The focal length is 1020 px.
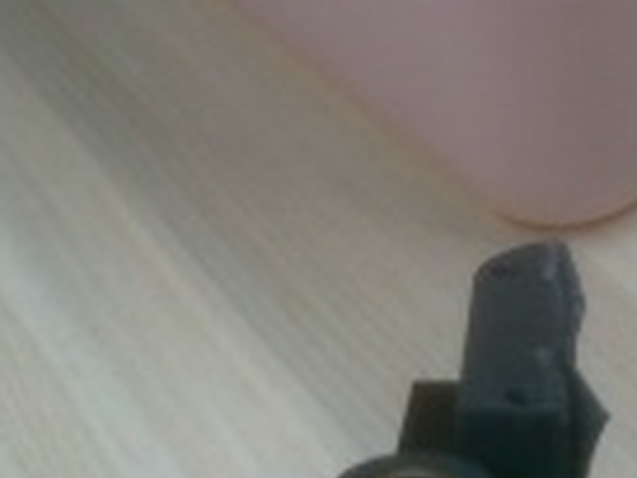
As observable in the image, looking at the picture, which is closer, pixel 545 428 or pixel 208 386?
pixel 545 428

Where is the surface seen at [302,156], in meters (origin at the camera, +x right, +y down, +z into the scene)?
(-0.002, -0.016, 0.204)

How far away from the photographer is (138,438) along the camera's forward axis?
0.170 meters

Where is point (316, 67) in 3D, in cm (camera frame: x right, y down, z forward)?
(0.0, -3.5, 21.4)

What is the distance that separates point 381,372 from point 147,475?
39 mm

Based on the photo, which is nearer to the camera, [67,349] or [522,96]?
[522,96]

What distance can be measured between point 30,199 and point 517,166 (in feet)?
0.330

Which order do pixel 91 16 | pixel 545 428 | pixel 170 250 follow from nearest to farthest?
pixel 545 428
pixel 170 250
pixel 91 16

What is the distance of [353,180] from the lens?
0.196m

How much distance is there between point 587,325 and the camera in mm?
161

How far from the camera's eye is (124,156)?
0.709ft

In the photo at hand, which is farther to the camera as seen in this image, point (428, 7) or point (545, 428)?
point (428, 7)

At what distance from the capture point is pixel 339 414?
0.163m

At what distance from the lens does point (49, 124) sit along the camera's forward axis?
22.8cm

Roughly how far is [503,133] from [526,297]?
0.075 m

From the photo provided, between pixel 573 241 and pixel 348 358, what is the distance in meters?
0.044

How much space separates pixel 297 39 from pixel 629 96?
8.0cm

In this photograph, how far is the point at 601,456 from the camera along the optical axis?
146mm

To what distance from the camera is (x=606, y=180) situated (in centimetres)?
16.3

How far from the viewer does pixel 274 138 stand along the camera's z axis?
20.9 centimetres

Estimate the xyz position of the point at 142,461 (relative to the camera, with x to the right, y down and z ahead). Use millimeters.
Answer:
(-26, 35, 166)

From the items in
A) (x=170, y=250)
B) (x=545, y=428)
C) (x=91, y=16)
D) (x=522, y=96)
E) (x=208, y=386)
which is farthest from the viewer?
(x=91, y=16)

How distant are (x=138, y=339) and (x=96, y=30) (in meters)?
0.093
